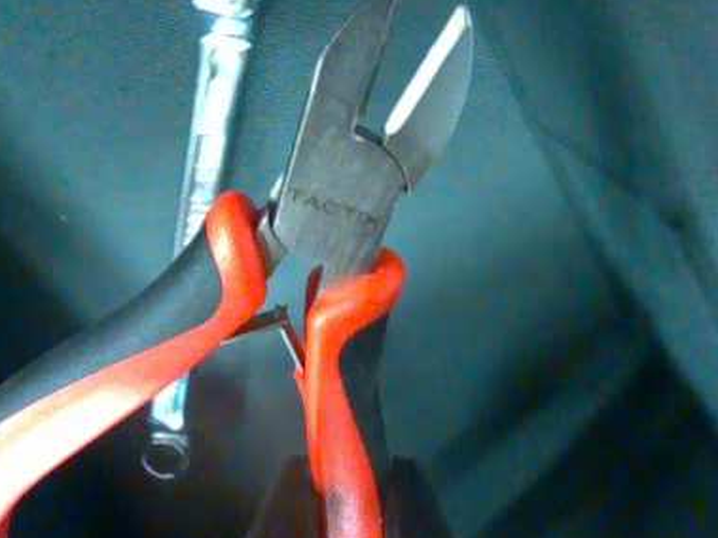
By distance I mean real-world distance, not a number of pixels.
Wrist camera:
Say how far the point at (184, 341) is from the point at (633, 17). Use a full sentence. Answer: Measured in 3D, the distance from the point at (184, 341) to the point at (633, 17) is 6.9 centimeters.
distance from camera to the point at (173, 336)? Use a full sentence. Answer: The point at (173, 336) sits 8.1 centimeters from the camera.
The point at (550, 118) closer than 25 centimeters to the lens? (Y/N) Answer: Y
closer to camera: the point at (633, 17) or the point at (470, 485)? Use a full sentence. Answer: In the comparison between the point at (633, 17) and the point at (470, 485), the closer to the camera is the point at (633, 17).
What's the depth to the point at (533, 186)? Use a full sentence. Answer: From the look of it, the point at (533, 186) is 16.1 centimeters from the camera.
